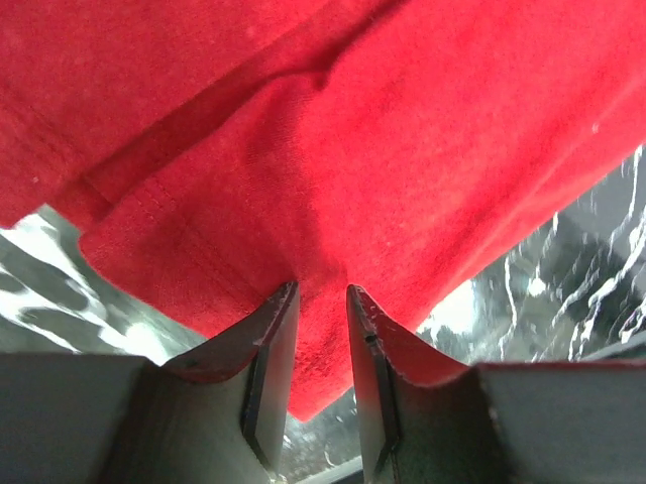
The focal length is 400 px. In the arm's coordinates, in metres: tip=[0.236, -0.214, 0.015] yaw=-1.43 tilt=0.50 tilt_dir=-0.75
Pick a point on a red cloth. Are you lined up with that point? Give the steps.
Red cloth: pixel (234, 148)
Going straight down, the gripper lands at: (319, 296)
Offset right in the picture ≈ -0.025 m
Offset up in the picture ≈ 0.060 m
Picture right, in the arm's axes = (cos(yaw), sin(yaw)) = (cos(-1.43), sin(-1.43)) = (0.140, -0.990)
Picture up, in the arm's axes = (-sin(yaw), cos(yaw)) = (0.990, 0.140)
Move = offset right × picture right + offset up × picture up = -0.025 × (0.140, -0.990) + 0.060 × (0.990, 0.140) = (0.056, 0.033) m
New position = tip + move = (0.236, -0.214) + (0.056, 0.033) = (0.292, -0.181) m
Distance to move = √(0.056² + 0.033²) = 0.065 m
Lined up (within 0.02 m)? 0.065 ≥ 0.02, so no
